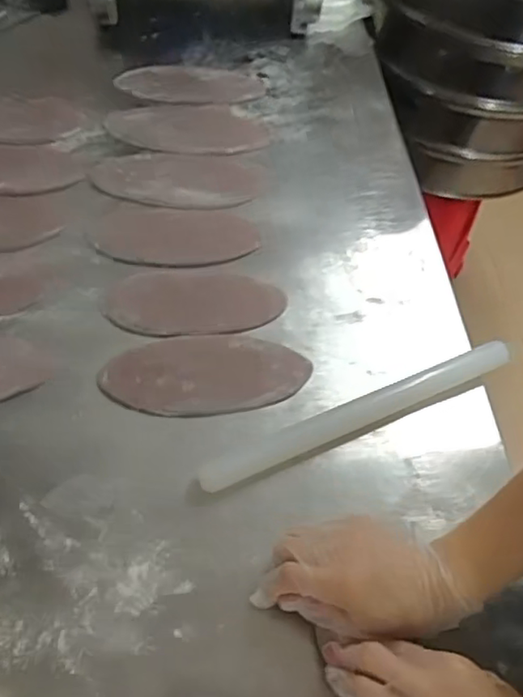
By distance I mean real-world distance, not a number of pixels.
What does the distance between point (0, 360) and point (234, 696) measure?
353 millimetres

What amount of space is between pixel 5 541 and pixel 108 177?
442mm

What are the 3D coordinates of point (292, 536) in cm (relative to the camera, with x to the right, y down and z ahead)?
(2.3, 14.2, 43.9)

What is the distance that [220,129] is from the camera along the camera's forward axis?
779mm

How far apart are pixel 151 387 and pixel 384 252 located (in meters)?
0.31

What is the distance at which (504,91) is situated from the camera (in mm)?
1075

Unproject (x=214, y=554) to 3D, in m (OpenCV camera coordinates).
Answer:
(-0.038, 0.165, 0.461)

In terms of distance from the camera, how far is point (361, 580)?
1.332ft

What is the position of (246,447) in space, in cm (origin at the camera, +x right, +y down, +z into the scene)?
(-1.4, 8.7, 51.4)

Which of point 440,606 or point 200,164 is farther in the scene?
point 200,164

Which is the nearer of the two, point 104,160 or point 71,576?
point 71,576

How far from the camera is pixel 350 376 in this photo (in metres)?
0.58

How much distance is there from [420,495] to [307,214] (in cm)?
35.8

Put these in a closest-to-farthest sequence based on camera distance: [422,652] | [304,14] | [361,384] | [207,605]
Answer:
1. [422,652]
2. [207,605]
3. [361,384]
4. [304,14]

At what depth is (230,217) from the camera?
69.2cm

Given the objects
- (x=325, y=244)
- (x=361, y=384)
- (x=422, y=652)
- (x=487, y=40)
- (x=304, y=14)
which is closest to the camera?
(x=422, y=652)

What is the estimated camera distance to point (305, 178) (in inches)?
29.48

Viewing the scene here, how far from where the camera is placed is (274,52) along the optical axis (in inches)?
36.12

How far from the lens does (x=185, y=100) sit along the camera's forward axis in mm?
810

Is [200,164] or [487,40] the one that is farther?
[487,40]

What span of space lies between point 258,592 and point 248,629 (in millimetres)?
30

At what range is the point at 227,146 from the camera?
763mm

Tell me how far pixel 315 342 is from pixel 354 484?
0.508 feet
